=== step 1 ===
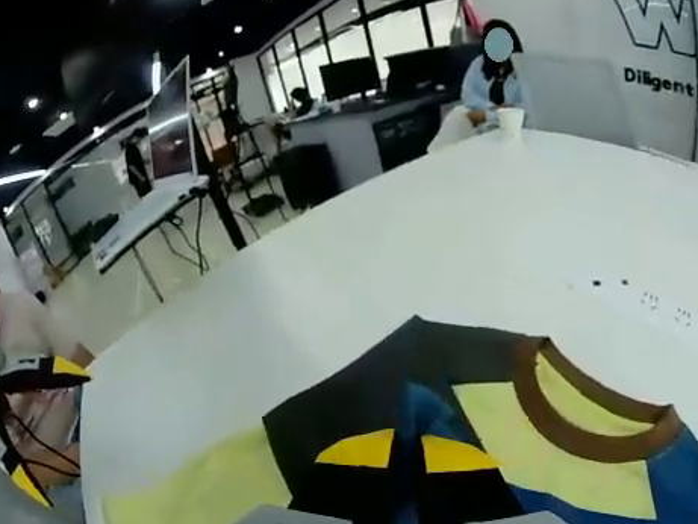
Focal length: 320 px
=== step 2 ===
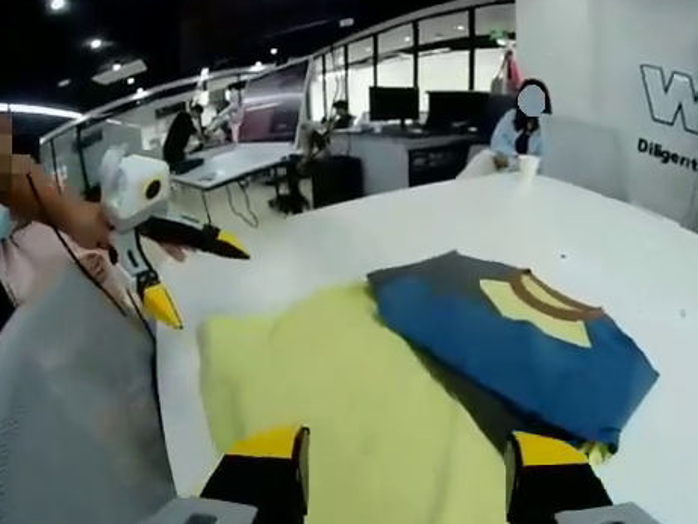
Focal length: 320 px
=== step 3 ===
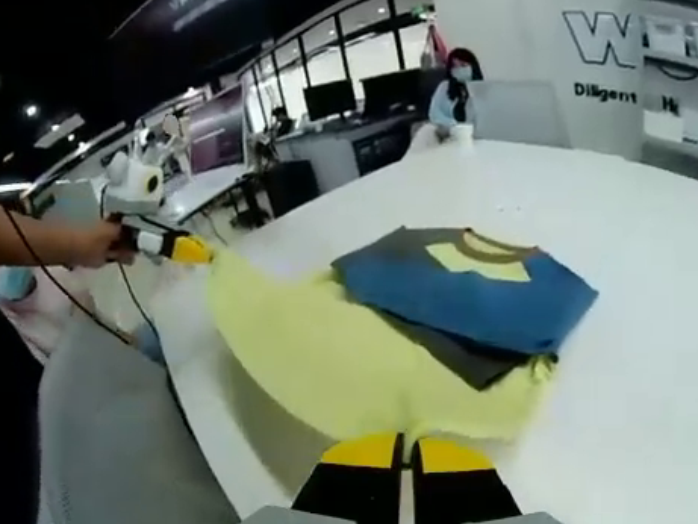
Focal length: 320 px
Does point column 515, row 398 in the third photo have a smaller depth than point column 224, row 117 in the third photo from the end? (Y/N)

Y

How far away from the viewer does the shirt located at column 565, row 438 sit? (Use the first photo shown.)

Approximately 144 mm

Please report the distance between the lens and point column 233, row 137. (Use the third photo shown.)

Approximately 777 mm

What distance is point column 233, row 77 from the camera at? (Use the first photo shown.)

Approximately 2437 mm

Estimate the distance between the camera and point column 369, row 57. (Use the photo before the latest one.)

Approximately 4594 mm

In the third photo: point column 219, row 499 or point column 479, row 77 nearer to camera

Point column 219, row 499

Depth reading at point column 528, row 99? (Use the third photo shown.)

Approximately 1099 mm

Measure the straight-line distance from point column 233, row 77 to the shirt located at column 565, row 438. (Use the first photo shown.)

Approximately 3153 mm

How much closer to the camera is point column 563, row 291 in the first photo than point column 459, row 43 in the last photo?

1879 mm

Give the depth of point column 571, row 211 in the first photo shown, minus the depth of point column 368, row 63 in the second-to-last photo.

-4320 mm

